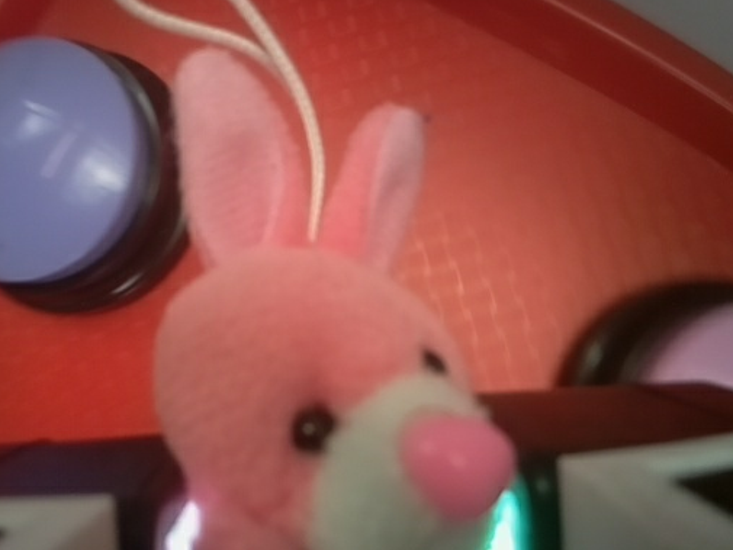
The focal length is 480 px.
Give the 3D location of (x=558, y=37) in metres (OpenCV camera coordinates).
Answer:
(0.060, -0.074, 0.151)

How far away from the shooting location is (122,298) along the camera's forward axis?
145 millimetres

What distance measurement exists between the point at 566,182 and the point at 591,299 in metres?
0.038

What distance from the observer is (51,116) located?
0.402 feet

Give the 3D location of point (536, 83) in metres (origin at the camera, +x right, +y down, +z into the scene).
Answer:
(0.055, -0.062, 0.157)

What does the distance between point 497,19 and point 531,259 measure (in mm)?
77

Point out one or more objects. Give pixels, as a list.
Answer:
- pink plush toy [330, 420]

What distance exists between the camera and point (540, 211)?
6.04 inches

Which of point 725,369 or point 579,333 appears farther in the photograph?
point 579,333

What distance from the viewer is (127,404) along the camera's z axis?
0.147 m

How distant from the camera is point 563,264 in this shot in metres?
0.152

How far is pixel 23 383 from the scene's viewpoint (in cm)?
14.7

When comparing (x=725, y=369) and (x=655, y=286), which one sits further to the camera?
(x=655, y=286)

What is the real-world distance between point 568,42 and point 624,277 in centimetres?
7.6

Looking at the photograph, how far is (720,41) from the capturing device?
161 mm

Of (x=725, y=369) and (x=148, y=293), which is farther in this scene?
(x=148, y=293)

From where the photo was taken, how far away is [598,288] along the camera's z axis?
0.151 meters

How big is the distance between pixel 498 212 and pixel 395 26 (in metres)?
0.070
